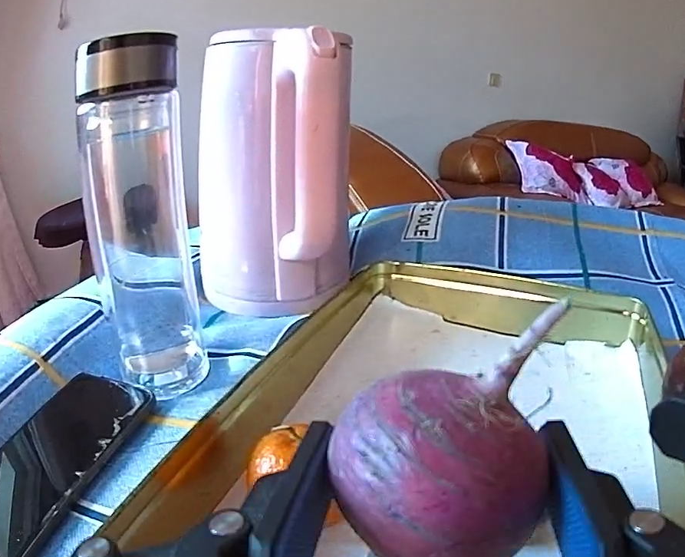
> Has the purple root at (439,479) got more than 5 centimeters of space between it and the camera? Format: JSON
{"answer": true}
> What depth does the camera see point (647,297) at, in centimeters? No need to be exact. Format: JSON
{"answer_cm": 35}
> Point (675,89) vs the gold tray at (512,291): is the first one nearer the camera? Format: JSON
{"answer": false}
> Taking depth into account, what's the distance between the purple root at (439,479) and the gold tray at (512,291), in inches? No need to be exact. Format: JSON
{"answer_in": 10}
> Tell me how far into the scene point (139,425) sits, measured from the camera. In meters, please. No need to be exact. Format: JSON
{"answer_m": 0.25}
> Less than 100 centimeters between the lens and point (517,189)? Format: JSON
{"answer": false}
